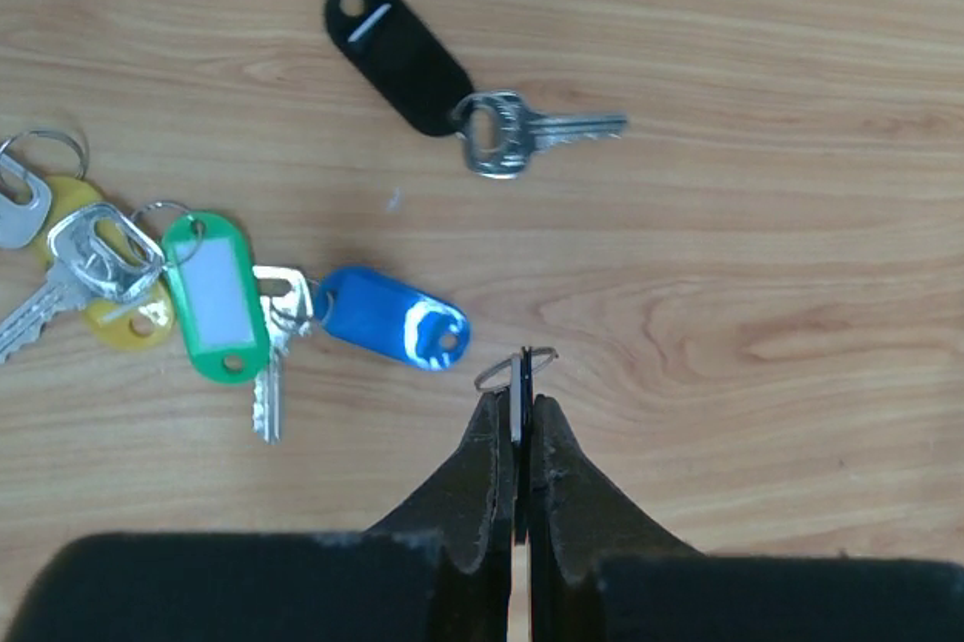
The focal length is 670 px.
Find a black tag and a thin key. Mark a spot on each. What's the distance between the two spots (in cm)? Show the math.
Black tag: pixel (382, 37), depth ≈ 17.8 cm
Thin key: pixel (287, 307), depth ≈ 18.9 cm
Offset in the image plane ≈ 7.8 cm
Depth offset = 18.9 - 17.8 = 1.1 cm
Straight-line distance = √(offset in the image plane² + depth offset²) = √(7.8² + 1.1²) = 7.9 cm
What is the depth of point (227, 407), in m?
0.193
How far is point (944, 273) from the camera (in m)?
0.269
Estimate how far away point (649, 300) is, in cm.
22.8
